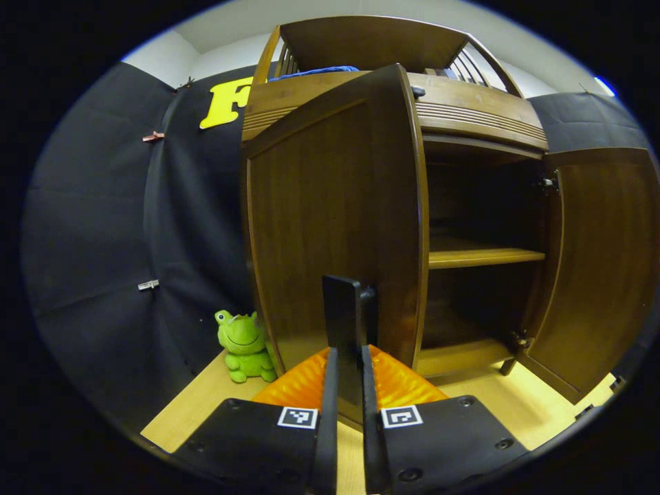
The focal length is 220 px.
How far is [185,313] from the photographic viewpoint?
80.4 cm

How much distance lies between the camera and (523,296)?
0.333 meters

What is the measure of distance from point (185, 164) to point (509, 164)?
1.098 m

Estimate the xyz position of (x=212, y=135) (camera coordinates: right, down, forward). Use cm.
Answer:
(-49.5, -52.6, 70.4)

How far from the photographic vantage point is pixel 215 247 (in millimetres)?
795

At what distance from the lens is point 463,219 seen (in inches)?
23.49

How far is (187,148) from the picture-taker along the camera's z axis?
70.0 centimetres

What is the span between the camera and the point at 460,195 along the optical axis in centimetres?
58.5

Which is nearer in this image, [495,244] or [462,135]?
[462,135]

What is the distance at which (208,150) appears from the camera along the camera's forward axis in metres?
0.716

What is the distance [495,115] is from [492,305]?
53.3cm

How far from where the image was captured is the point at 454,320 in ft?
1.800

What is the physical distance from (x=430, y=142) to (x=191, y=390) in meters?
0.843

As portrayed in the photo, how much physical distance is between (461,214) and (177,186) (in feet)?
3.518

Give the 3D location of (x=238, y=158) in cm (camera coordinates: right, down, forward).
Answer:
(-35.6, -38.7, 73.3)

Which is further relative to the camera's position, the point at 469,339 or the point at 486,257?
the point at 469,339

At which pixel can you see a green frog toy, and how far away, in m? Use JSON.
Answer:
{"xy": [244, 347], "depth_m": 0.468}

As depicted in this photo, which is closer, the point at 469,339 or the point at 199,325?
the point at 469,339
